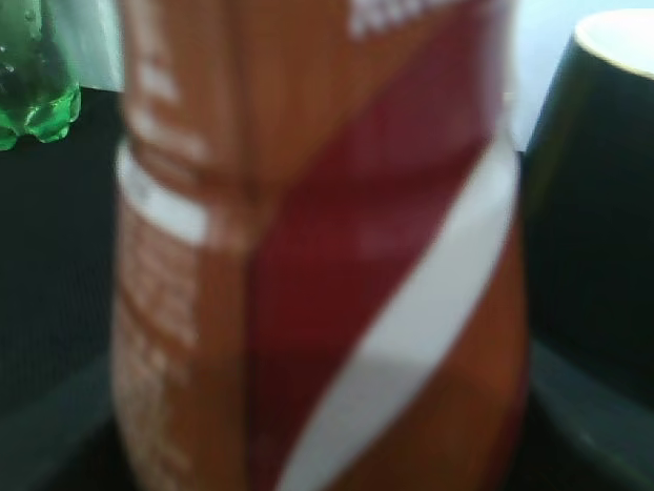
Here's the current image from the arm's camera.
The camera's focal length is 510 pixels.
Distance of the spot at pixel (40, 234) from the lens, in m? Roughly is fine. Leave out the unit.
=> 0.29
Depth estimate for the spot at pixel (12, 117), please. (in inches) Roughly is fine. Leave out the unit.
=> 14
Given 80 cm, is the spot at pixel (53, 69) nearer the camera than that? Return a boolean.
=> true
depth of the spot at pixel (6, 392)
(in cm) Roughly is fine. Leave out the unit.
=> 21
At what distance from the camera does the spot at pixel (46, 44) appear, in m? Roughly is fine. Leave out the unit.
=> 0.36
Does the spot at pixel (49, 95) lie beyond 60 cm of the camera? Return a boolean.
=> false
